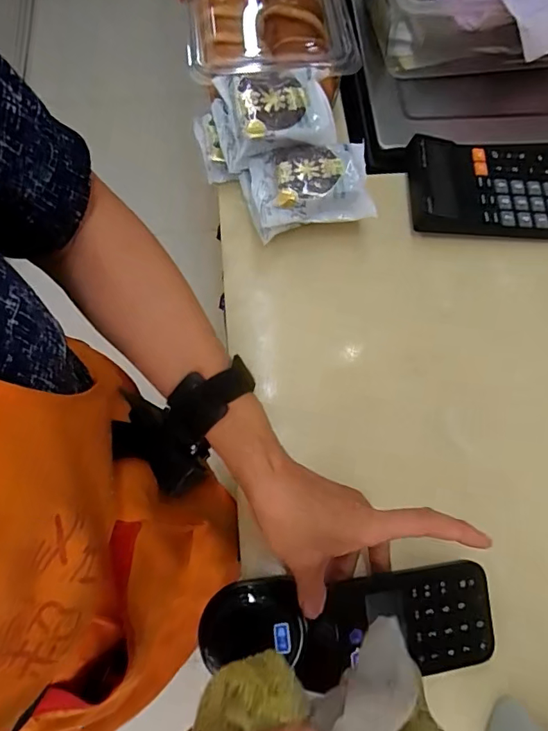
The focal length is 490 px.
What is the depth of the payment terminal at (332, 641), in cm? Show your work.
Edge pixels: (197, 641), (491, 619)
True size: about 22.0 cm
Apparent size = sqrt((491 - 197)^2 + (641 - 619)^2) = 295 px
Distance = focal length * true size / apparent size = 490 * 22.0 / 295 = 36.5 cm
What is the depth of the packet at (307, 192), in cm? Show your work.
Edge pixels: (240, 182), (365, 168)
True size: about 12.9 cm
Apparent size = sqrt((365 - 240)^2 + (182 - 168)^2) = 126 px
Distance = focal length * true size / apparent size = 490 * 12.9 / 126 = 50.2 cm
